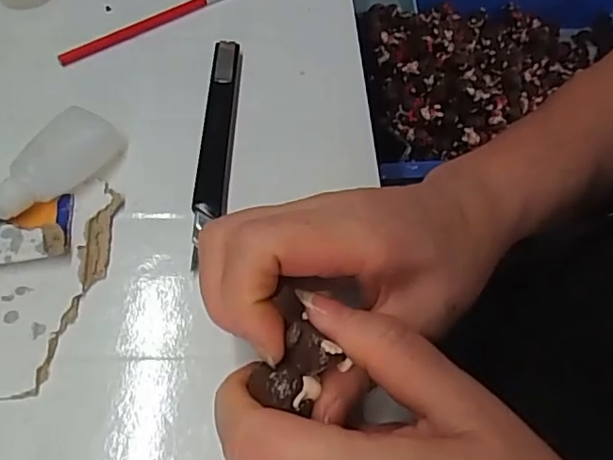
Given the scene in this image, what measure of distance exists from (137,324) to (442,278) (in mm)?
132

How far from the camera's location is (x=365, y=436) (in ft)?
0.598

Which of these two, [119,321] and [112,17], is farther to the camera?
[112,17]

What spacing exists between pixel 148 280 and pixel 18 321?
58 mm

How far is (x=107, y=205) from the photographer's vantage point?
28.4 cm

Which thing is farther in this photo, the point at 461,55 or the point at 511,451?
the point at 461,55

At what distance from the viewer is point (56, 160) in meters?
0.271

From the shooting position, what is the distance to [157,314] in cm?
26.2

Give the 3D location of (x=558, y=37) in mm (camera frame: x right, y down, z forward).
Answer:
(402, -312, 957)

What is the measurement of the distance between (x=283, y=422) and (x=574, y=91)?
255 mm

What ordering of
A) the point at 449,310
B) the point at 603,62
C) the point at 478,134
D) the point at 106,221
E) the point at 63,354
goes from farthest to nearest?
the point at 478,134 > the point at 603,62 > the point at 106,221 > the point at 63,354 > the point at 449,310

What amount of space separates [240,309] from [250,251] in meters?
0.020

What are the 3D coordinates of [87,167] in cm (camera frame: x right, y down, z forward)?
(-11.0, -3.2, 28.6)

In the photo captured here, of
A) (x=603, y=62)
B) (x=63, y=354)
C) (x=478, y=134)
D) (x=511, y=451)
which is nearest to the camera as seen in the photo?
(x=511, y=451)

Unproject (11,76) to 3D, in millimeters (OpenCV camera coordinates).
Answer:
(-169, -88, 319)

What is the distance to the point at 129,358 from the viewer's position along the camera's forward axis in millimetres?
251

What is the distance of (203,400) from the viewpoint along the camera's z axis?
24.6cm

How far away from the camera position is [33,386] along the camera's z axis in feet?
0.789

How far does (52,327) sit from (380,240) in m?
0.148

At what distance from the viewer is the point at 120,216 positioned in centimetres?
28.3

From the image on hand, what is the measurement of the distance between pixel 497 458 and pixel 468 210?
9.3 centimetres

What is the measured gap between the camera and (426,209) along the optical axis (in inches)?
8.74
